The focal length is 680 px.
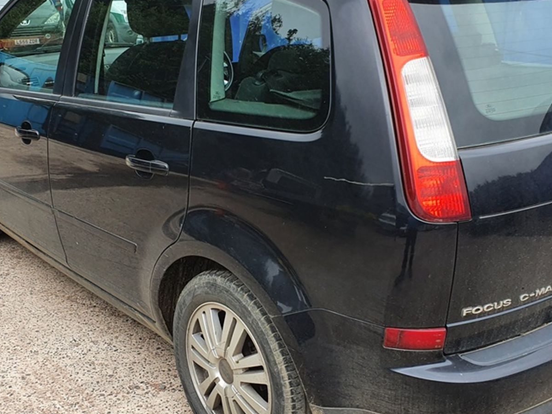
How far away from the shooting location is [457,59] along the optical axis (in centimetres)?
191

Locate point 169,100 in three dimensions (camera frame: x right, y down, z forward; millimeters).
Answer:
(-382, -382, 2449)

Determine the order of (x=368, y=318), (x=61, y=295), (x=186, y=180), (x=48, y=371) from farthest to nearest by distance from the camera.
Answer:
1. (x=61, y=295)
2. (x=48, y=371)
3. (x=186, y=180)
4. (x=368, y=318)

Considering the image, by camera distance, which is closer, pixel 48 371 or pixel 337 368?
pixel 337 368

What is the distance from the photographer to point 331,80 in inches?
76.2

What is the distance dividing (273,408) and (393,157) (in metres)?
0.95

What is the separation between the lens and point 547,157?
193cm

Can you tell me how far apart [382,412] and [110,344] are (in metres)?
1.71

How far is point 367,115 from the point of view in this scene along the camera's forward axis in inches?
72.2

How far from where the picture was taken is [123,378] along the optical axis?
3.00 m

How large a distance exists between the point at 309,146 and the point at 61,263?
1855 millimetres

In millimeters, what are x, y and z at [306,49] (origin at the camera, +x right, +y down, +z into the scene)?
(89, -466, 2033)

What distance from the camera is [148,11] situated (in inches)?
104

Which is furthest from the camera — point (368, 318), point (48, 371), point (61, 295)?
point (61, 295)

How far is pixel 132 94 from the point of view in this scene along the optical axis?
104 inches

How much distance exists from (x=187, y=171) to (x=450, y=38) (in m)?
0.95

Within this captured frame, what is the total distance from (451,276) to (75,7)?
6.93 ft

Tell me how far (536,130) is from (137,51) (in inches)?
59.7

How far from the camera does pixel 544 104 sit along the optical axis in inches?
80.0

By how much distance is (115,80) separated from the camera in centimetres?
275

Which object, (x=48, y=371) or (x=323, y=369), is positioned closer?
(x=323, y=369)

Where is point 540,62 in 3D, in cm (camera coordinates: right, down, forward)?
(81, -44, 212)
